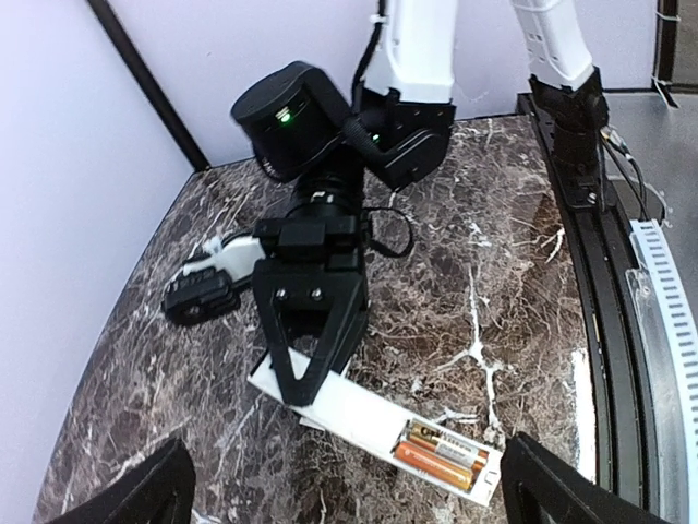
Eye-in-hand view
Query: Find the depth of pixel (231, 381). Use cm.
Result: Approximately 41.0 cm
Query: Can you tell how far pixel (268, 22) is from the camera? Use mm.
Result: Approximately 581 mm
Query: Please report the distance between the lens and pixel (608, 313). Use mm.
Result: Approximately 304 mm
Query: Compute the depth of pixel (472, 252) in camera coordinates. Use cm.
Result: Approximately 41.1 cm
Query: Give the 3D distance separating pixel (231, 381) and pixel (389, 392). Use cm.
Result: Approximately 18.7 cm
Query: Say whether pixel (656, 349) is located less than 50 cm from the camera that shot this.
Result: Yep
